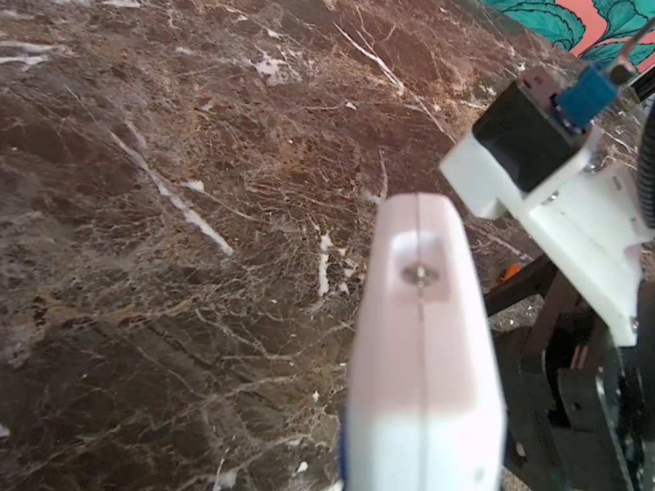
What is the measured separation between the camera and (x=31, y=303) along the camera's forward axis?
211mm

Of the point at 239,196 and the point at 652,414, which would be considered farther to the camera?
the point at 239,196

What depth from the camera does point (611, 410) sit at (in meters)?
0.127

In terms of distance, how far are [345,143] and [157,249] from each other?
0.488 feet

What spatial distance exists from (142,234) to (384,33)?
0.959 ft

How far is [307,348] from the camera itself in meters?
0.249

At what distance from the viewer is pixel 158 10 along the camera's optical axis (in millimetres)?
305

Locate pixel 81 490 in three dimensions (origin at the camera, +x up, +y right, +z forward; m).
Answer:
(-0.085, -0.088, 0.192)

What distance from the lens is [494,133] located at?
5.57 inches

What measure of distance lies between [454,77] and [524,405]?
1.196ft

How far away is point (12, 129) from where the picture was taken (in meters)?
0.237

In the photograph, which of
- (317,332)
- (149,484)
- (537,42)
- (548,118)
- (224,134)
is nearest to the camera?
(548,118)

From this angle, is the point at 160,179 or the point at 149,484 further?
the point at 160,179

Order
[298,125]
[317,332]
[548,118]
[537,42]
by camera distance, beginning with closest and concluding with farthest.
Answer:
[548,118] < [317,332] < [298,125] < [537,42]

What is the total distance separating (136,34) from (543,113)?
254 mm

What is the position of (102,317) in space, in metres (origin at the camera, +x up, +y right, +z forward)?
(-0.029, -0.095, 0.219)

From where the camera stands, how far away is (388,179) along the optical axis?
1.091ft

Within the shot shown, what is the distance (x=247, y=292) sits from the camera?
24.9 cm

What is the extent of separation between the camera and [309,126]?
1.045 feet

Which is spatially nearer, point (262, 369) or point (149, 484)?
point (149, 484)

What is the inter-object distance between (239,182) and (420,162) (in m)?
0.154

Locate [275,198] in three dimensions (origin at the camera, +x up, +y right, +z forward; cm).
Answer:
(2.7, -2.9, 28.1)

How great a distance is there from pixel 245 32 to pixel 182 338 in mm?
211
